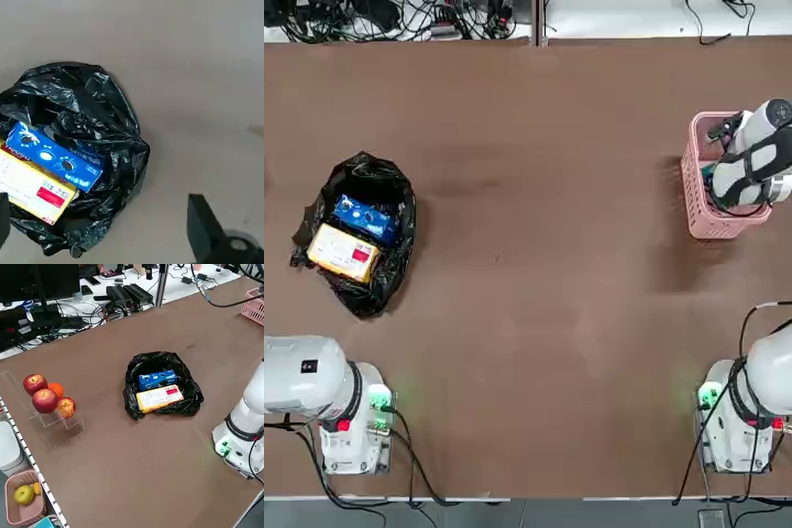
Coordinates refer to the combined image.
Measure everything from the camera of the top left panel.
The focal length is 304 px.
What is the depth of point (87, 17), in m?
0.540
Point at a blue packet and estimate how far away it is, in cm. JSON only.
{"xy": [56, 154], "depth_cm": 54.5}
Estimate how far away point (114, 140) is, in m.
0.494
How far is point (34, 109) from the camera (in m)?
0.483
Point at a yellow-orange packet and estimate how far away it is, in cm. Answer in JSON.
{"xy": [22, 178], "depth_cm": 58.5}
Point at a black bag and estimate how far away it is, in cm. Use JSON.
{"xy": [100, 105], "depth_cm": 49.5}
